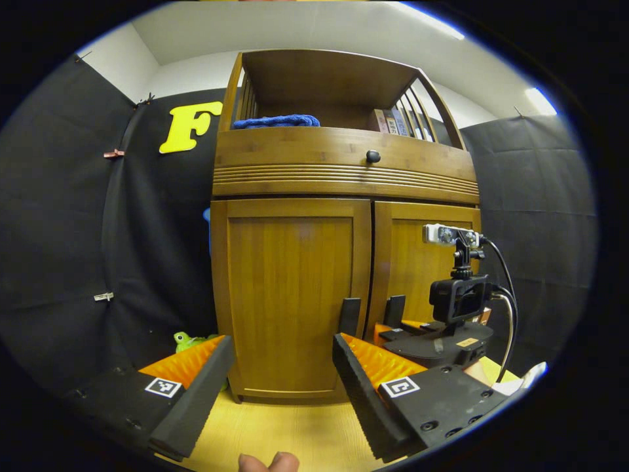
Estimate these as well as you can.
How far back from the lens is the spot at pixel column 218, row 98? Use inches.
About 29.7 in
Compare the spot at pixel column 179, row 372 with the spot at pixel column 203, row 227: which one is closer to the camera?
The spot at pixel column 179, row 372
What is the depth value of the spot at pixel column 136, row 244? Use inches.
About 25.7 in
What margin of depth does the spot at pixel column 138, row 296 have over the spot at pixel column 297, row 292? Use inches.
About 11.4 in
How far from the camera would you say the spot at pixel column 160, row 239 is? Use inches.
About 26.9 in
